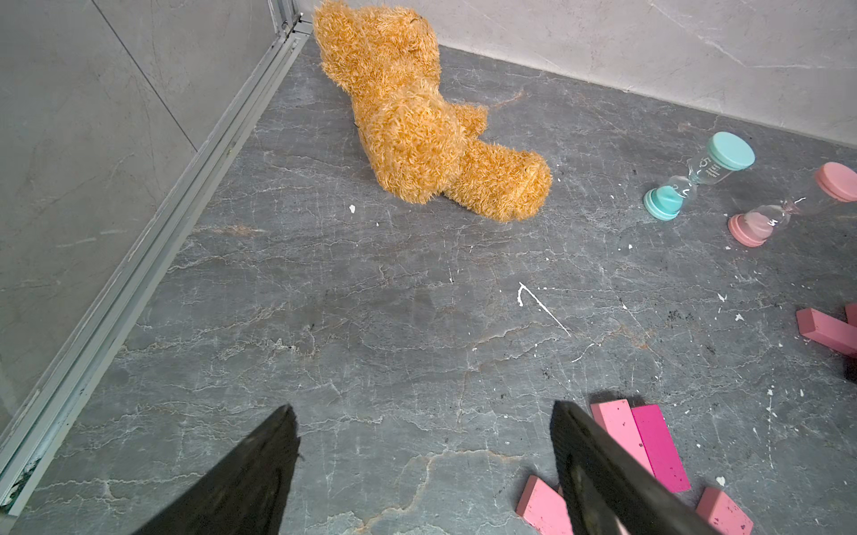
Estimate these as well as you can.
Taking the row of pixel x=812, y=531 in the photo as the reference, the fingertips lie above it.
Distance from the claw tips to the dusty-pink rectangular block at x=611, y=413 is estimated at 24.3 cm.
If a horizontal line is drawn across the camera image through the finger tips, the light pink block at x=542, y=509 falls below it.
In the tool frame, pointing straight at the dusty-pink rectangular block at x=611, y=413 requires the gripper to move down.
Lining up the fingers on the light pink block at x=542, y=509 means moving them 8.8 cm right and 17.6 cm down.
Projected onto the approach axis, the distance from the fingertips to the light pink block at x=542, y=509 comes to 5.9 cm.
